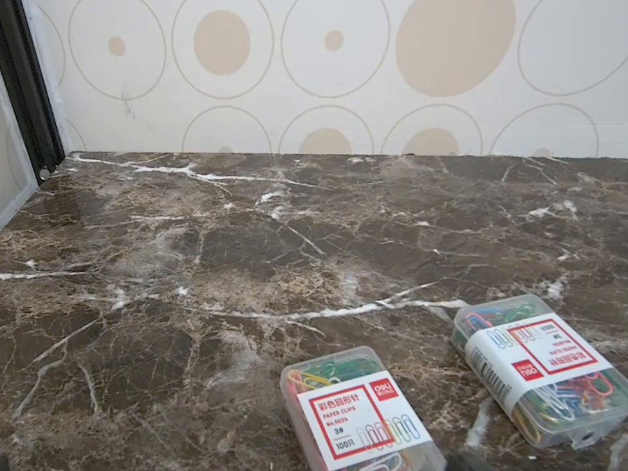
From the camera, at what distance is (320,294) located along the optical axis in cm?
29.8

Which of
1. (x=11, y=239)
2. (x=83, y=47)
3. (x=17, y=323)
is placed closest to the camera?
(x=17, y=323)

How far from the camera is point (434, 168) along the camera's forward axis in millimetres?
443

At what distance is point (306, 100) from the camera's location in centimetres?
46.7

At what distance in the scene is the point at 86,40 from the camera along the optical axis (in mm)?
414

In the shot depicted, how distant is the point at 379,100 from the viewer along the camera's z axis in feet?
1.552

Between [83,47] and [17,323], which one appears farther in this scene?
[83,47]

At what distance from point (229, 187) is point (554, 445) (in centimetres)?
28.4

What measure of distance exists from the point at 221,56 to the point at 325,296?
27.3 centimetres

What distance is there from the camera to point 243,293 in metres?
0.291

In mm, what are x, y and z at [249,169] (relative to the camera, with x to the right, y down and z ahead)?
(-67, -62, 426)

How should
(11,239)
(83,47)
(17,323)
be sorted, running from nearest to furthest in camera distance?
(17,323)
(11,239)
(83,47)

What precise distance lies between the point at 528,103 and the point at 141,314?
42.7 cm

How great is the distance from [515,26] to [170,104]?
0.344 meters

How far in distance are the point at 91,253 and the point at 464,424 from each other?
267 mm

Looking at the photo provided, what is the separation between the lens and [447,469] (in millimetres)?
104

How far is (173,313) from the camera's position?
27.2 centimetres

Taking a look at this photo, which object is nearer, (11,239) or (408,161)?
(11,239)

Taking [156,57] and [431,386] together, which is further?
[156,57]

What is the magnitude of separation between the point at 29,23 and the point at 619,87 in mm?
592

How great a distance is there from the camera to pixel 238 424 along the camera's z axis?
0.219m

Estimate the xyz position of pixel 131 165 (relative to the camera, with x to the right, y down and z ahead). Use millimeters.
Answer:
(-191, -69, 420)

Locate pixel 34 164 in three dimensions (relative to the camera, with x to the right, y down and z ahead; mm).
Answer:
(-327, -78, 450)
